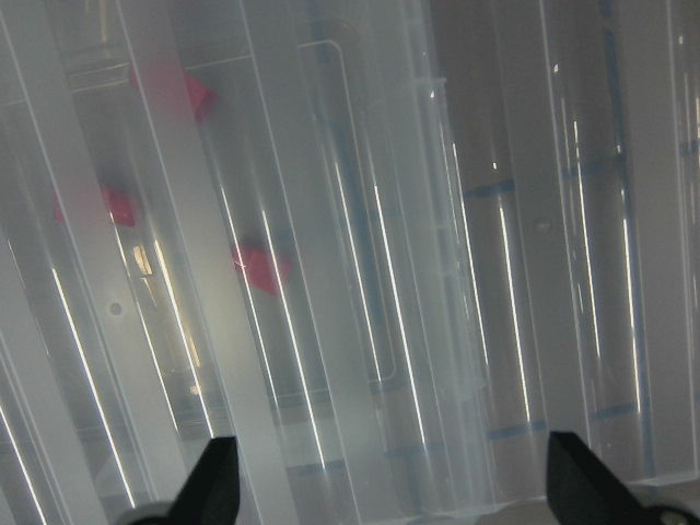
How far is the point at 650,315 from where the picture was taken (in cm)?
47.6

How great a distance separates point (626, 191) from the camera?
0.450 m

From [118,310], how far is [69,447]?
0.124 m

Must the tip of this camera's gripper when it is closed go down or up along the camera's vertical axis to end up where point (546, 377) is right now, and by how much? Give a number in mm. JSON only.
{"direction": "down", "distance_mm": 33}

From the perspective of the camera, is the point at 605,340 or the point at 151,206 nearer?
the point at 151,206

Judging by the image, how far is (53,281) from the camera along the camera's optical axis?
14.27 inches

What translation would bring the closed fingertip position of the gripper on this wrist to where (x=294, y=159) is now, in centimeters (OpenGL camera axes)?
(-5.5, 13.1, -19.9)

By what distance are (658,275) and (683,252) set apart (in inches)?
1.15

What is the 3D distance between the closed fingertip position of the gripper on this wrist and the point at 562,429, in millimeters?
299

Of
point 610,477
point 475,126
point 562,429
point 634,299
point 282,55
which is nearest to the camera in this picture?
point 610,477

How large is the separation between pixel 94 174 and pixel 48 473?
0.793ft

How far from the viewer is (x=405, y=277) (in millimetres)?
377

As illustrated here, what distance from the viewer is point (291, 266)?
1.216 feet

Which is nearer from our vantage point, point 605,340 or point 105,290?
point 105,290

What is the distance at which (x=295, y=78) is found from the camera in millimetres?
351

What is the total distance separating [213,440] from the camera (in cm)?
14.3

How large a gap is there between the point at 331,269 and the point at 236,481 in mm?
237

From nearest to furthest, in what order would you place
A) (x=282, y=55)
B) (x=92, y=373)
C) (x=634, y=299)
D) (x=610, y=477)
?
(x=610, y=477) → (x=282, y=55) → (x=92, y=373) → (x=634, y=299)

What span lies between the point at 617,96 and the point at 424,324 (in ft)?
0.854

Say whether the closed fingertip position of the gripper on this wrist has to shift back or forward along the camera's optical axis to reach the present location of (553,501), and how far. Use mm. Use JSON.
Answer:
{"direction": "back", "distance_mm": 20}

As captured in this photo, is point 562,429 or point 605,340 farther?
point 605,340

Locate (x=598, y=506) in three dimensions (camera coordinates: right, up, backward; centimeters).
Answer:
(5.5, -5.6, -11.4)

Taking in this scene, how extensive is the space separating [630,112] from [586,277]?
0.149 metres

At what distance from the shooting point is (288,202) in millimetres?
363

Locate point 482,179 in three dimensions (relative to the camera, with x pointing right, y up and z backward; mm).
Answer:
(112, 70, -447)

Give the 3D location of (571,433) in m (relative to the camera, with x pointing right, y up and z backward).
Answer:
(0.060, -0.049, -0.141)

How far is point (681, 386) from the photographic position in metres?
0.492
